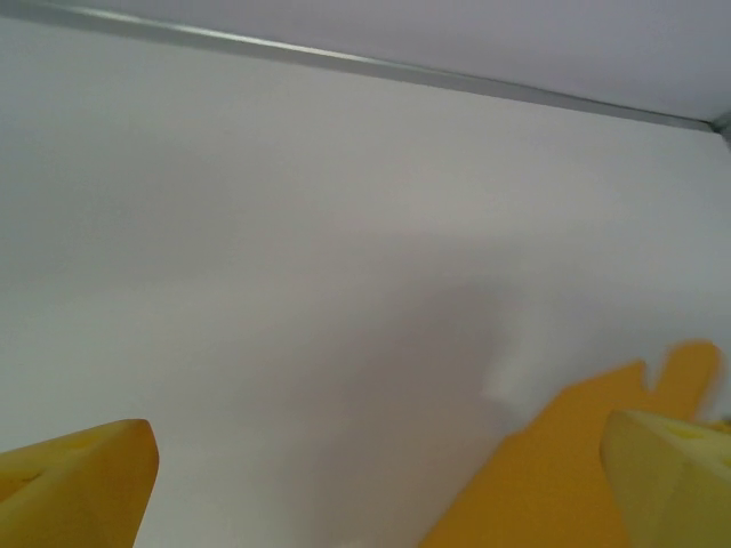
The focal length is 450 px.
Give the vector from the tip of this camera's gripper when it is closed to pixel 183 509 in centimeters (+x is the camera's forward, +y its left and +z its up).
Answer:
(16.0, 10.4, -10.0)

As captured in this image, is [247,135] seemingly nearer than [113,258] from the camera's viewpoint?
No

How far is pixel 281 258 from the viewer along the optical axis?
0.341 metres

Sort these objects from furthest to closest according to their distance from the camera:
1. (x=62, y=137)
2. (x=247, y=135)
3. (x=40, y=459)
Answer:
(x=247, y=135), (x=62, y=137), (x=40, y=459)

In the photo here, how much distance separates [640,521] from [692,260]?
59.0 centimetres

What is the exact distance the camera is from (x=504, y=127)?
20.24 inches

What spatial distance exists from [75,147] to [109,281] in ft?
0.351

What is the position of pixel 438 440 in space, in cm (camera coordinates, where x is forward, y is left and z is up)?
(32.7, -5.5, -12.2)

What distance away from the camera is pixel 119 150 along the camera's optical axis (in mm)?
328

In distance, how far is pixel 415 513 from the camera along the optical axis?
0.300 meters

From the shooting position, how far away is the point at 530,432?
345 mm

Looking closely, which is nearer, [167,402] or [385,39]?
[167,402]

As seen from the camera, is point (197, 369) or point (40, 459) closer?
point (40, 459)

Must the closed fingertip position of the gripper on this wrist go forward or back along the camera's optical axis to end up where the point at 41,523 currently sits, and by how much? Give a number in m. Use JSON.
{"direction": "back", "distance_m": 0.029}

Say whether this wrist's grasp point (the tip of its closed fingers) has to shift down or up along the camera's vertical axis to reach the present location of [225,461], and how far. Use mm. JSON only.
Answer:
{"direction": "down", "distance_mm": 80}

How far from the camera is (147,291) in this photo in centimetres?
29.5

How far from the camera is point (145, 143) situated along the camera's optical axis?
33.9 centimetres

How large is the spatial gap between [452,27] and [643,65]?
0.293 meters

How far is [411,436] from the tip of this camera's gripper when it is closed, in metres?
0.245

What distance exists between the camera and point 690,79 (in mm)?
629

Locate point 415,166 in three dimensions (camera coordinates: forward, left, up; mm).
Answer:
(435, -51, 105)

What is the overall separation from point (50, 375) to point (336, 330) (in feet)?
0.588

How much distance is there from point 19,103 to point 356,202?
0.257 metres

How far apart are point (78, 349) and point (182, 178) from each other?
142 millimetres

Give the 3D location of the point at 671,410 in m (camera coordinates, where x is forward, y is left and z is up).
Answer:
(0.295, -0.205, -0.091)

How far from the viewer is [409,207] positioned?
411 mm

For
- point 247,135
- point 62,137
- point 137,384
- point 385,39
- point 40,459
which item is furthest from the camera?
point 385,39
